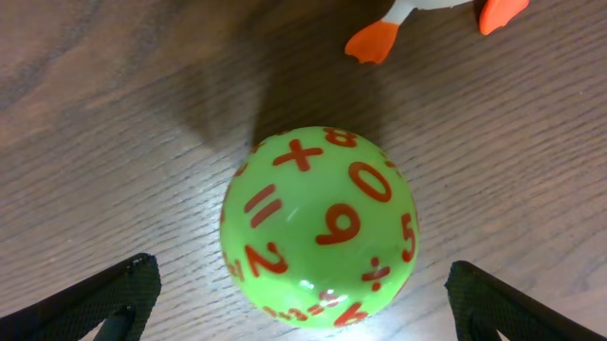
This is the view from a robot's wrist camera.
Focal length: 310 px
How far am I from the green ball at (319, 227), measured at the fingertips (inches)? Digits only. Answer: 1.2
